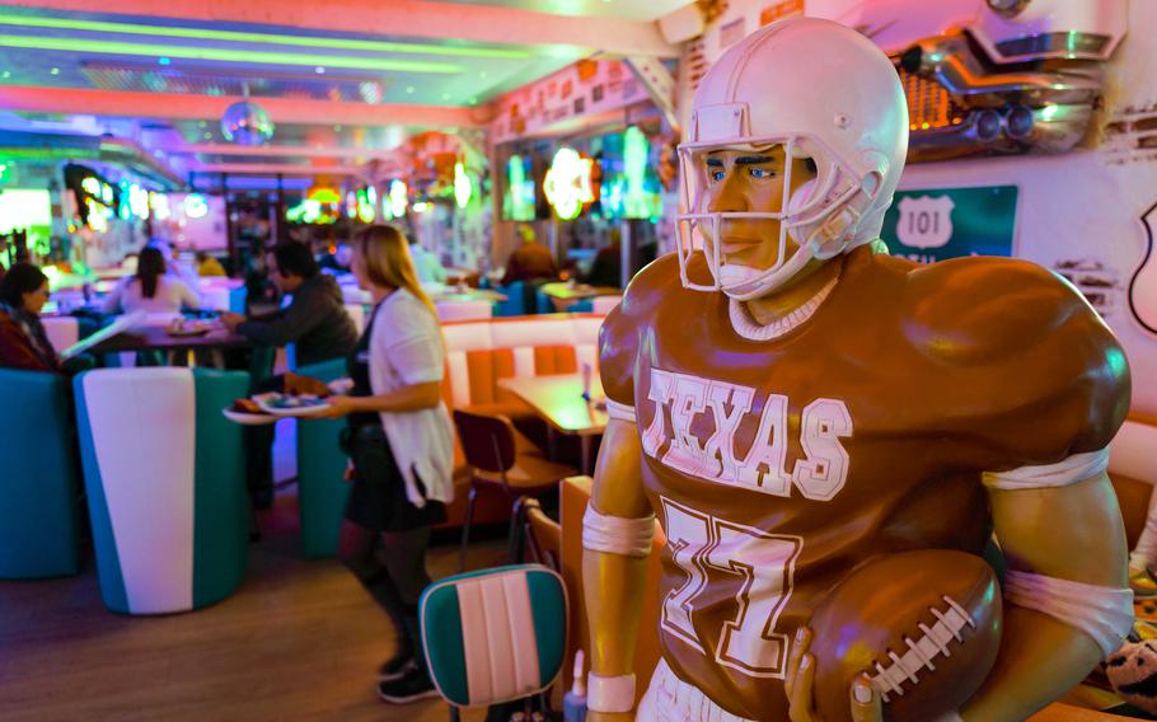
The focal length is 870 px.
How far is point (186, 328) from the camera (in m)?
5.074
